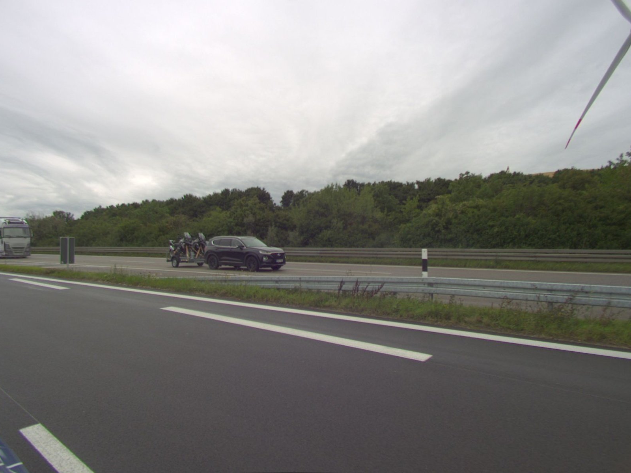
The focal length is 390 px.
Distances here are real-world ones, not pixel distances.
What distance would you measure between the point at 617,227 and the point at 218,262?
19.6m

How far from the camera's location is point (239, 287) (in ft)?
34.8

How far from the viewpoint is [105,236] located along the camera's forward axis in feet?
160

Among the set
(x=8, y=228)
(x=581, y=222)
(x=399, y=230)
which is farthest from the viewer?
(x=8, y=228)

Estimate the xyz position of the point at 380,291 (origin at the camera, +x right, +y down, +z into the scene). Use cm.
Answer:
(135, 112, 835)

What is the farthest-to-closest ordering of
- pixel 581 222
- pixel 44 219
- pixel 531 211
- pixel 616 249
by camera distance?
pixel 44 219, pixel 531 211, pixel 581 222, pixel 616 249

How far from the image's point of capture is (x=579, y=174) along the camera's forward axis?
53.4m

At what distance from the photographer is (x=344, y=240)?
27.5 metres

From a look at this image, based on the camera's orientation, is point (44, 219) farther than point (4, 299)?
Yes

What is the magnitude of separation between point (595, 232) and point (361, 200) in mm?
14330

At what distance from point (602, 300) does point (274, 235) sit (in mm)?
24877

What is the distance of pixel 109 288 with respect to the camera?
12.4m

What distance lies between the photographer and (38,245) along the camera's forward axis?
57.0m

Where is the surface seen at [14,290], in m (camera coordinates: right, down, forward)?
(-9.74, 1.71, 12.24)

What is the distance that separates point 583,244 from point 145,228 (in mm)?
48128

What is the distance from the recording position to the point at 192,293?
1096 centimetres

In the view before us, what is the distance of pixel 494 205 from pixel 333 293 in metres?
17.4

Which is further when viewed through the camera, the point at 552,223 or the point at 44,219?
the point at 44,219

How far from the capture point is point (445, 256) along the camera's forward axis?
826 inches

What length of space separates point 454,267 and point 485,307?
12.9 metres

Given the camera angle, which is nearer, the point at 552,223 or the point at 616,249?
the point at 616,249

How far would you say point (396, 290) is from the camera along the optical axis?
8000 millimetres

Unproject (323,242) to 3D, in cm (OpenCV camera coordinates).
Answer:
(57, 43, 2841)
